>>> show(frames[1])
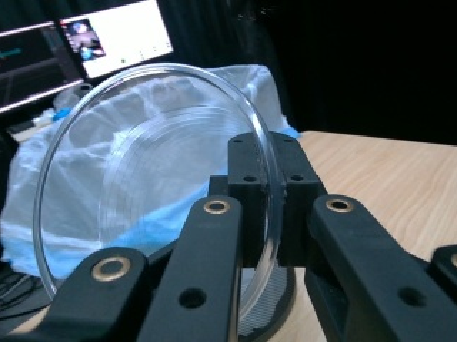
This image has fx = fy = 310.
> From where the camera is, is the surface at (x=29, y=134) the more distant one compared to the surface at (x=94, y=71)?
no
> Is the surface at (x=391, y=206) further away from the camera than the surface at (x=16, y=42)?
no
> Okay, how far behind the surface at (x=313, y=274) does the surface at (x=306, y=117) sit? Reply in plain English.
The distance from the camera to the surface at (x=306, y=117) minus the distance to the surface at (x=313, y=274) comes out to 1.52 meters.
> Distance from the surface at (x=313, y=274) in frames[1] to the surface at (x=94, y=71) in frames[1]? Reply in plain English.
Measured in 3D, the distance from the surface at (x=94, y=71) in frames[1] to the surface at (x=313, y=274) in frames[1] is 1.99 meters.
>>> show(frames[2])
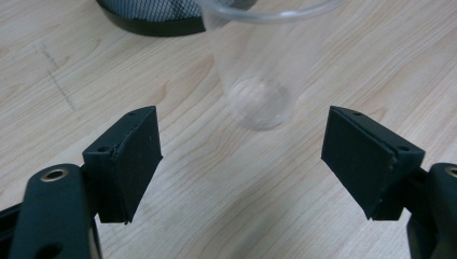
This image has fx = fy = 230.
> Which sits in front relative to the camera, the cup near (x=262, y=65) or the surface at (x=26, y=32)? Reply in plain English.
For the cup near (x=262, y=65) versus the surface at (x=26, y=32), closer to the camera is the cup near (x=262, y=65).
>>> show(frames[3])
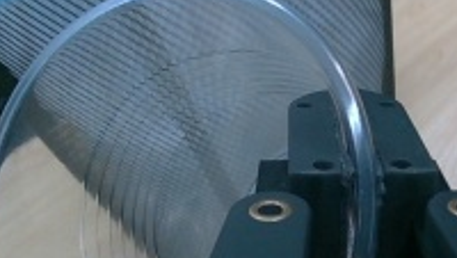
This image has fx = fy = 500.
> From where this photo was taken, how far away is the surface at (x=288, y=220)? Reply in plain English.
The surface at (x=288, y=220) is at a depth of 0.07 meters.
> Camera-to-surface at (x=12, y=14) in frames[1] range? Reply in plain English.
The scene depth at the surface at (x=12, y=14) in frames[1] is 1.64 meters.
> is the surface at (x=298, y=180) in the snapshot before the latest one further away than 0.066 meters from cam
yes
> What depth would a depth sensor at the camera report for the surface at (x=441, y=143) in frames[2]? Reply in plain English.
The camera is separated from the surface at (x=441, y=143) in frames[2] by 0.15 meters.
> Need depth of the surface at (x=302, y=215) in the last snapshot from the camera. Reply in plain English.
The photo places the surface at (x=302, y=215) in the last snapshot at a depth of 0.08 meters.
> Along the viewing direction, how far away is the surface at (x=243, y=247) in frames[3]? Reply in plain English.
Looking through the camera, the surface at (x=243, y=247) in frames[3] is about 0.07 meters away.
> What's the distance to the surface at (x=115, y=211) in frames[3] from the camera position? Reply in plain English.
The surface at (x=115, y=211) in frames[3] sits 0.19 meters from the camera.
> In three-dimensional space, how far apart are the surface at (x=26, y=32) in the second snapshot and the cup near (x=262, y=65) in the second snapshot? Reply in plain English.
The real-world distance between the surface at (x=26, y=32) in the second snapshot and the cup near (x=262, y=65) in the second snapshot is approximately 0.28 meters.
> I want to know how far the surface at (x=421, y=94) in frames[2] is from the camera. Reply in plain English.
The scene depth at the surface at (x=421, y=94) in frames[2] is 0.17 meters.
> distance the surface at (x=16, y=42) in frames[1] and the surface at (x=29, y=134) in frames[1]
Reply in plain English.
distance from the surface at (x=16, y=42) in frames[1] to the surface at (x=29, y=134) in frames[1] is roughly 0.55 meters
